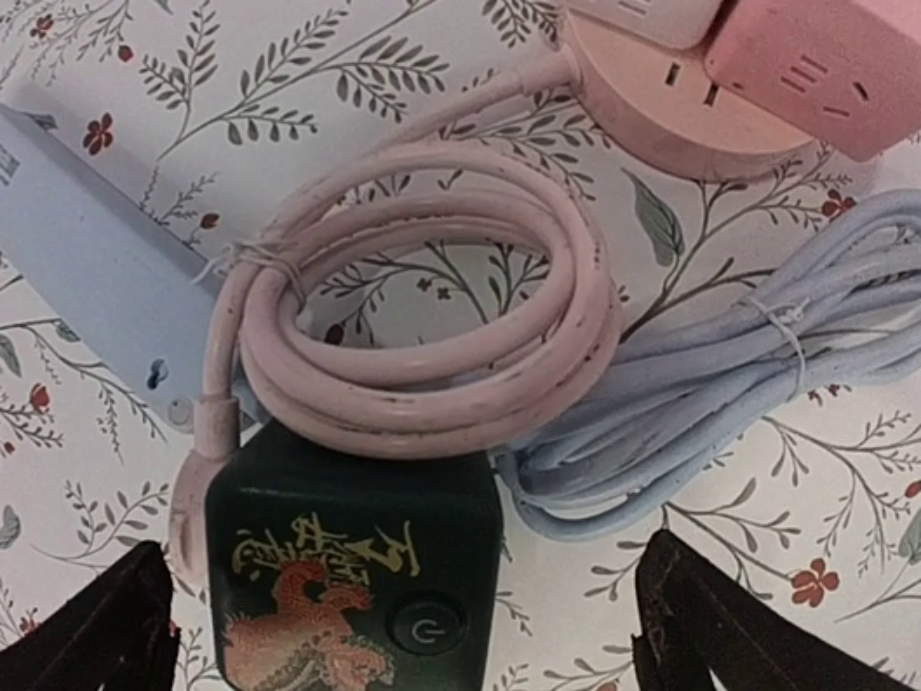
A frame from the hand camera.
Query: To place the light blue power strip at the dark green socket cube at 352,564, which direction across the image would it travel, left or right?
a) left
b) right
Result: b)
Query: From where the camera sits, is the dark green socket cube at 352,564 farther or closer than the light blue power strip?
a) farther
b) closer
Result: b)
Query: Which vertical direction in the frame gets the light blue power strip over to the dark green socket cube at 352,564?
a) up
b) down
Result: b)
